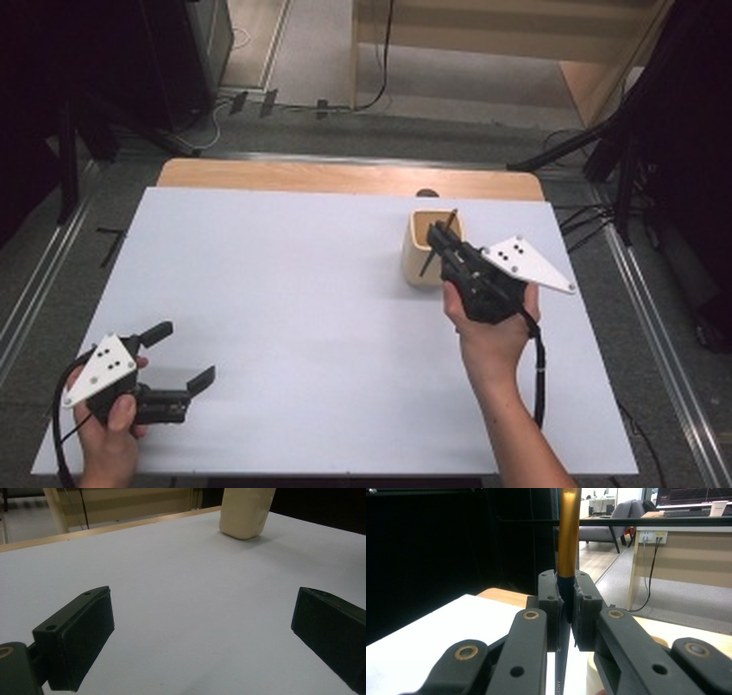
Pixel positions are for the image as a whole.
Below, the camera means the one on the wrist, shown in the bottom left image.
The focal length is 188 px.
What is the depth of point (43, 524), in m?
2.268
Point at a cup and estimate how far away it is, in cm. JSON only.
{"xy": [243, 511], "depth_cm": 37.4}
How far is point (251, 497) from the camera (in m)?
0.355
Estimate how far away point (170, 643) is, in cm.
18.8
